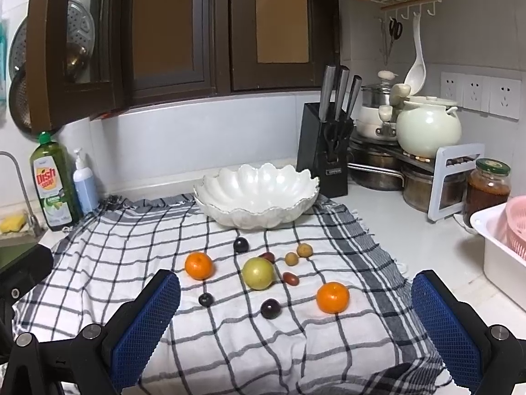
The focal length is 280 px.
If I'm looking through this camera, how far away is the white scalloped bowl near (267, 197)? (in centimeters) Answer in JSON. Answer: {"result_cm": 70.2}
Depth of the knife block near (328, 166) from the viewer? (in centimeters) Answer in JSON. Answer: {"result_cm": 68.4}
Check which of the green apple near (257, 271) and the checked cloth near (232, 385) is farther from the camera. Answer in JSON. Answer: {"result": "green apple"}
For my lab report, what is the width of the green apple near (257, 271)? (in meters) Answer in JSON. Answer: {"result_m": 0.047}
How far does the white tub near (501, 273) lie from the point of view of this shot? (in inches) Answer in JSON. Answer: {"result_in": 13.2}
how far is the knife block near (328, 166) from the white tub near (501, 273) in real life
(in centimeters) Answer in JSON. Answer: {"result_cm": 46.0}
